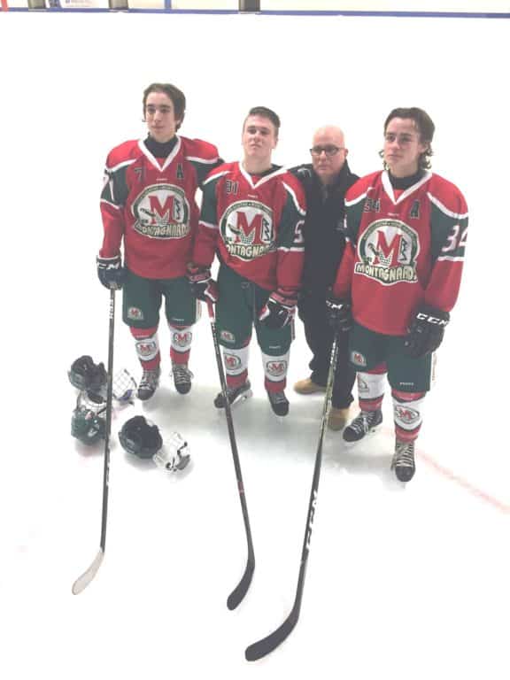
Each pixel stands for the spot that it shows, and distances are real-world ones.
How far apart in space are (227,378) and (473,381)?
1122 millimetres

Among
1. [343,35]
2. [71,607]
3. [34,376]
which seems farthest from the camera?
[343,35]

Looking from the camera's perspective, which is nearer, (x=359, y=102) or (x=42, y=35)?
(x=359, y=102)

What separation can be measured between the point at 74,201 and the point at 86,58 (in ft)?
7.37

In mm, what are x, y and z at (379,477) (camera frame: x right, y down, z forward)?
(437, 483, 1823)

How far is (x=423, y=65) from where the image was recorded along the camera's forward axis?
4.77m

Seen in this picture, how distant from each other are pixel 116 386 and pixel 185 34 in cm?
470

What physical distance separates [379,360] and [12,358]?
1.67 m

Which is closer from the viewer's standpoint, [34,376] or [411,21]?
[34,376]

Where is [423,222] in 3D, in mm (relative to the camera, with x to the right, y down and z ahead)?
(479, -333, 1474)

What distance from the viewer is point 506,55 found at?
4.80 metres

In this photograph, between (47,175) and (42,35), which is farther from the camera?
(42,35)

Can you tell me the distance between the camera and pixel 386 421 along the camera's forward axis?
2.12 meters

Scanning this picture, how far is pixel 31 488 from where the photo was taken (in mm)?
1739

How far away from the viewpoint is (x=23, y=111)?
5.01 metres

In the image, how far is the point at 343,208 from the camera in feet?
5.64

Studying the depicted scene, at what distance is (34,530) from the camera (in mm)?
1595

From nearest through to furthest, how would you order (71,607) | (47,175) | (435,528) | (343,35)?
(71,607) < (435,528) < (47,175) < (343,35)

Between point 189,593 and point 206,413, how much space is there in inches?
31.5

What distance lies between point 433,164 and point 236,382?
2.83 m

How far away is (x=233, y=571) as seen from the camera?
149 centimetres

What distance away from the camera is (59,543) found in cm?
156

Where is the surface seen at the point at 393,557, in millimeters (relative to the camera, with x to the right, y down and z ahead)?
(414, 649, 1551)
